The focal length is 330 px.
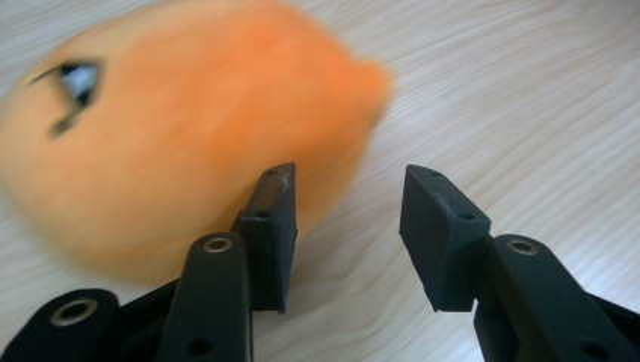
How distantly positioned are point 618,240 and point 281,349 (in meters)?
0.178

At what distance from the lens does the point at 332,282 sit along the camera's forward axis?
0.540 ft

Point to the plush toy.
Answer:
(174, 136)

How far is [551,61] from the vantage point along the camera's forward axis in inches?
8.50

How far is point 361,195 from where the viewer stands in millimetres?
183

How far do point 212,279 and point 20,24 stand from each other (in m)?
0.326

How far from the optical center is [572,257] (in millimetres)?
164

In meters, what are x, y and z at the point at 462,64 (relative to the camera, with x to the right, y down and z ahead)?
(0.095, -0.079, 0.218)

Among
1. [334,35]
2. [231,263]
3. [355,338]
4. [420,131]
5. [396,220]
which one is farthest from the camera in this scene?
[334,35]

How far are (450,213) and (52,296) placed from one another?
0.658 ft

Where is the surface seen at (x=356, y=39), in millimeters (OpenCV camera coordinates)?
(26, -100, 232)

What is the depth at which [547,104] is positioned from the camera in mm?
202

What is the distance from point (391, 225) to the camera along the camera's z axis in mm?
175

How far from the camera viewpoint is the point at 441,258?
0.080m

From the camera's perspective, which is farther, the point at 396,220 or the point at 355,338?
the point at 396,220

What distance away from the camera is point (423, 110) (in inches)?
8.05

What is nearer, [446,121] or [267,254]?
[267,254]

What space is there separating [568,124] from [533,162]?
1.46 inches
